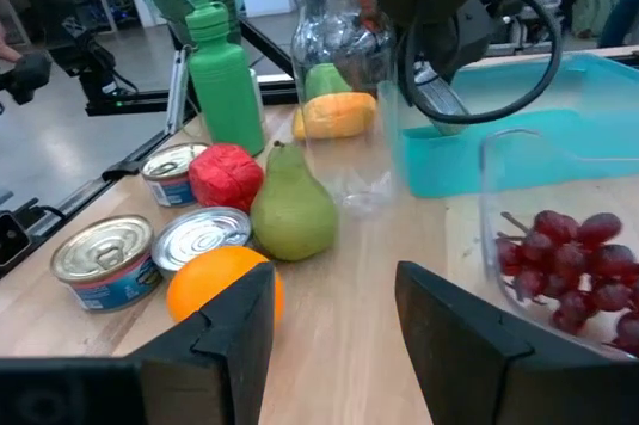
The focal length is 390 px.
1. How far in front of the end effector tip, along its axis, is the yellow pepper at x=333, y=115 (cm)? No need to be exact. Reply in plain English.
The approach-axis offset between the TCP and the yellow pepper at x=333, y=115 is 24 cm.
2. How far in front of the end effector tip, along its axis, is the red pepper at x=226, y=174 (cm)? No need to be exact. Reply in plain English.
The approach-axis offset between the TCP and the red pepper at x=226, y=174 is 26 cm.
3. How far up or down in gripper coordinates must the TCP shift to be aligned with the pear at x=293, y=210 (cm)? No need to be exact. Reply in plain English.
The gripper's vertical error to the pear at x=293, y=210, expressed in its own frame, is 5 cm down.
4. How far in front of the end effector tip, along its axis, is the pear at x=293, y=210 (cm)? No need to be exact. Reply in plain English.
The approach-axis offset between the TCP and the pear at x=293, y=210 is 20 cm.
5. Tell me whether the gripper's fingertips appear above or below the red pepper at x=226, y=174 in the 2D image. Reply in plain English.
The gripper's fingertips appear below the red pepper at x=226, y=174 in the 2D image.
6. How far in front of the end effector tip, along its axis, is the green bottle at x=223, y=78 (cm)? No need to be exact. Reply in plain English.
The approach-axis offset between the TCP and the green bottle at x=223, y=78 is 39 cm.
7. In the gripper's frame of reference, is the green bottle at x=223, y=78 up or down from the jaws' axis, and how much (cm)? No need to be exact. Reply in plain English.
For the arm to point straight at the green bottle at x=223, y=78, its up/down shift in the gripper's own frame is 5 cm up.
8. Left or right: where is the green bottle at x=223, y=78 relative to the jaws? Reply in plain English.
Relative to the end effector, the green bottle at x=223, y=78 falls on the left.
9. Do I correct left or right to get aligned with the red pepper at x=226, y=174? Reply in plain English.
To line up with the red pepper at x=226, y=174, the gripper must shift left.
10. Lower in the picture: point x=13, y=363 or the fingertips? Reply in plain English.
Point x=13, y=363 is lower in the picture.
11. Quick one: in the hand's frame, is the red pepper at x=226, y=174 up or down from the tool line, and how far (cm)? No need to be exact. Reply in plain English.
The up/down offset of the red pepper at x=226, y=174 from the tool axis, in the tool frame, is 4 cm down.
